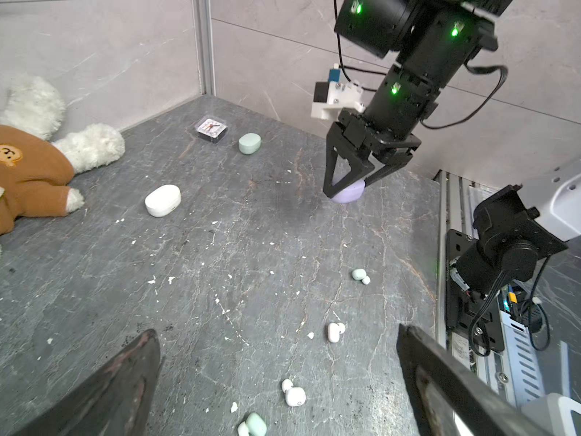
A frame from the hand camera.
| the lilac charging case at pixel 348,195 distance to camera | 33.1 cm |
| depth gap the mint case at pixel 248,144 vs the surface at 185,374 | 27.5 cm |
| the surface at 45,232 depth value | 35.3 cm |
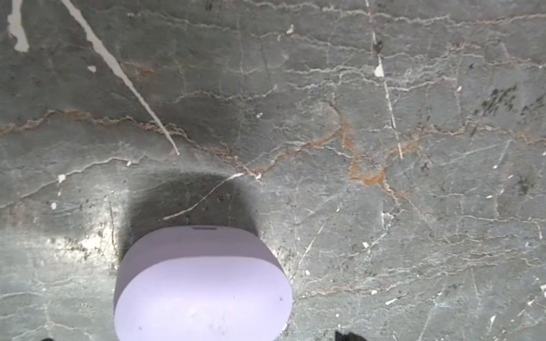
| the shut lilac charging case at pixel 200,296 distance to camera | 11.0 cm |
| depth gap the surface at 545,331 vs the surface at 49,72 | 14.0 cm |
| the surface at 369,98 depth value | 13.9 cm |
